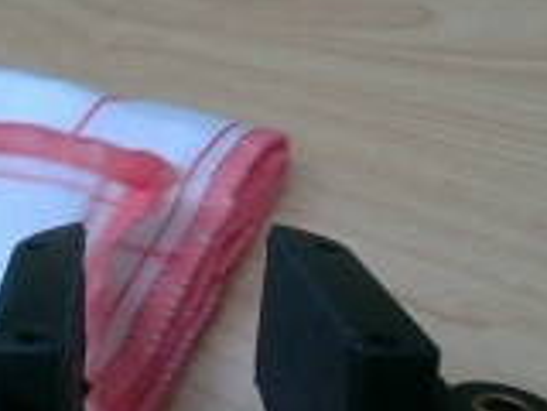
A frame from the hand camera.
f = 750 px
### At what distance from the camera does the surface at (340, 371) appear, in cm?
The surface at (340, 371) sits about 7.8 centimetres away.

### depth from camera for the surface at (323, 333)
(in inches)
Close to 3.3 inches.

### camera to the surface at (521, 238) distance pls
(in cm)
The surface at (521, 238) sits about 17.7 centimetres away.

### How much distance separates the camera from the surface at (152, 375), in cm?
14.8 centimetres.

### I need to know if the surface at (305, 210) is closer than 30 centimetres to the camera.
Yes

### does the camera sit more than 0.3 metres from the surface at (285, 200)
No

